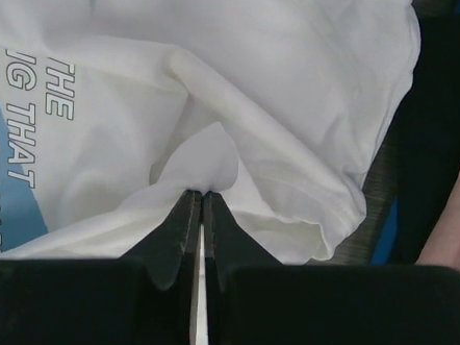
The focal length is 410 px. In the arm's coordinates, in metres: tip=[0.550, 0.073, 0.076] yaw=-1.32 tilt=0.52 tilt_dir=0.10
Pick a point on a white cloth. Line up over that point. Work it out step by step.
White cloth: at (241, 31)
Spot straight below the gripper: (196, 162)
Offset right in the picture ≈ 0.020 m
Offset up in the picture ≈ 0.056 m
Picture right, in the arm's axes = (cos(yaw), sin(yaw)) = (cos(-1.32), sin(-1.32)) = (0.248, -0.969)
Picture up, in the arm's axes = (-sin(yaw), cos(yaw)) = (0.969, 0.248)
Move = offset right × picture right + offset up × picture up = 0.020 × (0.248, -0.969) + 0.056 × (0.969, 0.248) = (0.059, -0.005) m
Target = tip + move = (0.550, 0.073) + (0.059, -0.005) = (0.609, 0.068) m
Length of the move = √(0.059² + (-0.005)²) = 0.059 m
Lined up to begin with (within 0.02 m)? 0.059 ≥ 0.02, so no
